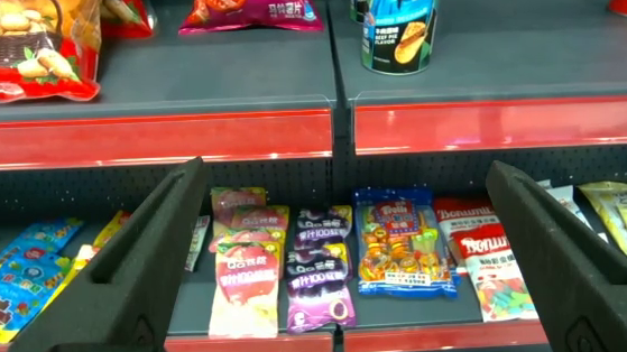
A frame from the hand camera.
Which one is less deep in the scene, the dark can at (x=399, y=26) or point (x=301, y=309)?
The dark can at (x=399, y=26) is in front.
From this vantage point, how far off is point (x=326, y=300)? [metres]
Somewhere near 0.591 m.
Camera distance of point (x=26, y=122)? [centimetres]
I'd estimate 31.3 cm.
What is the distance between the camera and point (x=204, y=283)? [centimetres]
64.7 cm.
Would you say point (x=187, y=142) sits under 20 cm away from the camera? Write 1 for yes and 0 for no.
0
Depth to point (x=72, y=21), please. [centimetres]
Somewhere near 34.3 cm.
